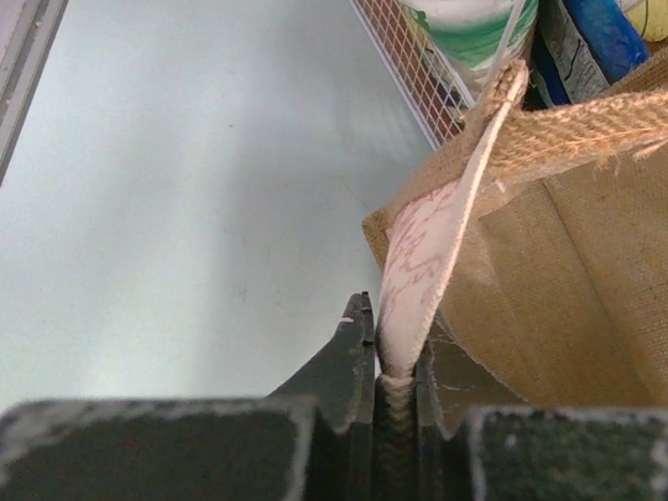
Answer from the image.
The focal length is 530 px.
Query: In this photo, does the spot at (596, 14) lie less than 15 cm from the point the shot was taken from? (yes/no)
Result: no
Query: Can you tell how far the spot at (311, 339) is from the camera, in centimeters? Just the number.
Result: 35.2
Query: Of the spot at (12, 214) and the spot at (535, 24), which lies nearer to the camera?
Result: spot at (535, 24)
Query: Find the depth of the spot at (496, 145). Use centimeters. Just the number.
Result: 11.0
